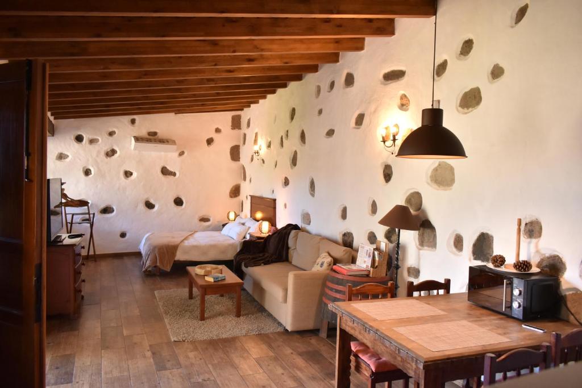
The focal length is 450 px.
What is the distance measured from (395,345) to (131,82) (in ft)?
15.4

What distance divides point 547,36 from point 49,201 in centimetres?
441

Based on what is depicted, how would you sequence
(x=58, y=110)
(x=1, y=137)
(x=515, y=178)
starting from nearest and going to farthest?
1. (x=1, y=137)
2. (x=515, y=178)
3. (x=58, y=110)

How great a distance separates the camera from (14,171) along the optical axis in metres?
2.27

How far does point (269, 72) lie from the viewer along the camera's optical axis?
5426mm

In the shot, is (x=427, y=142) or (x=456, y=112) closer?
(x=427, y=142)

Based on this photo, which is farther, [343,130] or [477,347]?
[343,130]

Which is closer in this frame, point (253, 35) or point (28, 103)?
point (28, 103)

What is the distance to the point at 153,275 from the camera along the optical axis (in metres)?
6.74

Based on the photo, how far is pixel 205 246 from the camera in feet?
22.8

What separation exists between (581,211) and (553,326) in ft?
2.09

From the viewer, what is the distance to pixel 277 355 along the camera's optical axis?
3834mm

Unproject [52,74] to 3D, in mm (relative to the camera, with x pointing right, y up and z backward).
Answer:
(-2435, 1225, -4637)

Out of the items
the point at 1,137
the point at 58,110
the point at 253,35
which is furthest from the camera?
the point at 58,110

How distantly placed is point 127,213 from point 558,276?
7203 mm

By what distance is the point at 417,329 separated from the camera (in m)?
2.17

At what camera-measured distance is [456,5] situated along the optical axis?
335 centimetres

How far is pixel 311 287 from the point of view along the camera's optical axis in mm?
4312

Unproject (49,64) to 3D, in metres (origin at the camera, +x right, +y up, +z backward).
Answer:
(-2.22, 1.19, -4.17)

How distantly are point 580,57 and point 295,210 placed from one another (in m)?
4.21

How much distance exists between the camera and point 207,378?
3.37 metres

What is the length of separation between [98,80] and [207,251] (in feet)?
10.1

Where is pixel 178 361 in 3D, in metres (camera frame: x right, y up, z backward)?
(-0.92, -1.36, -3.69)
